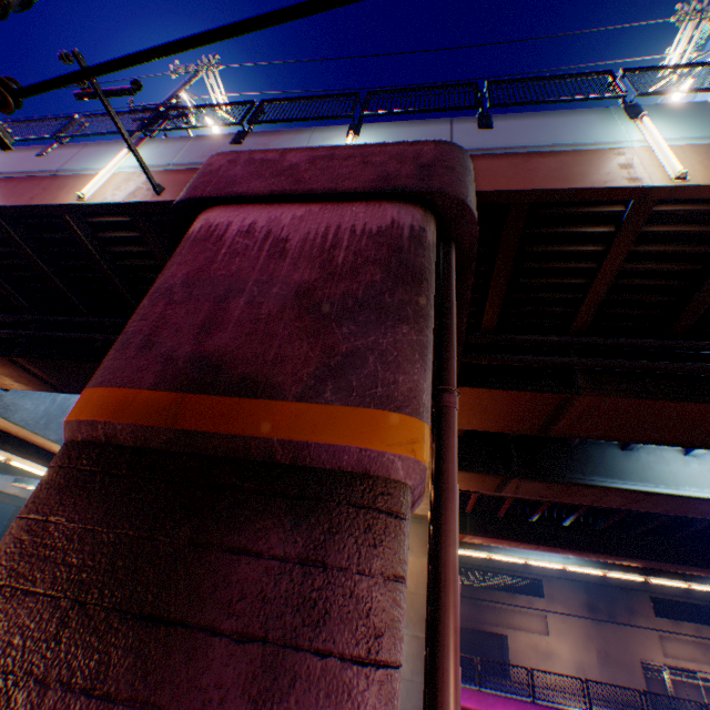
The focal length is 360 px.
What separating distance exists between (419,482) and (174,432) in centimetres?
201

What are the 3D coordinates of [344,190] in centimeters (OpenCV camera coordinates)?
(-13, -208, 447)

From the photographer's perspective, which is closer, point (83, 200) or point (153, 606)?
point (153, 606)

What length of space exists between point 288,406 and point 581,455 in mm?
12088

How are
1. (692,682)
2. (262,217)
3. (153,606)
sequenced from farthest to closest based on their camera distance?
(692,682) > (262,217) > (153,606)

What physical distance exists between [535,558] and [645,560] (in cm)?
651

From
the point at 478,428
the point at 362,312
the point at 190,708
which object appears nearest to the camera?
the point at 190,708

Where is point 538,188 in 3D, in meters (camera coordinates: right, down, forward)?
(2.79, -2.54, 5.40)

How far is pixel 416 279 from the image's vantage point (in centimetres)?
363

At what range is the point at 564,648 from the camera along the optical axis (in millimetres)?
33000

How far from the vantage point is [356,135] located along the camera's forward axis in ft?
22.9

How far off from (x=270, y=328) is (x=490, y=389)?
551cm

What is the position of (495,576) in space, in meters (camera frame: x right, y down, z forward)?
(14.89, 23.48, 37.66)

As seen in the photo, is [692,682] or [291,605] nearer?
[291,605]

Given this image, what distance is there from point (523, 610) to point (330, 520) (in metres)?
44.1

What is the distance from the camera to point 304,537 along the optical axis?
92.4 inches

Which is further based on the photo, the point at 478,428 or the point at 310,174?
the point at 478,428

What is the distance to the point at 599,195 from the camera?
17.4 feet

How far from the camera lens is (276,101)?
27.3ft

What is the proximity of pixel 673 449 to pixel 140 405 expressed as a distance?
14794 mm

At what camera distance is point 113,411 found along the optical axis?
10.0 feet

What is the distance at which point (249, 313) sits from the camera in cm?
353

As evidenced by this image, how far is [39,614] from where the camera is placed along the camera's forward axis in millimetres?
2275
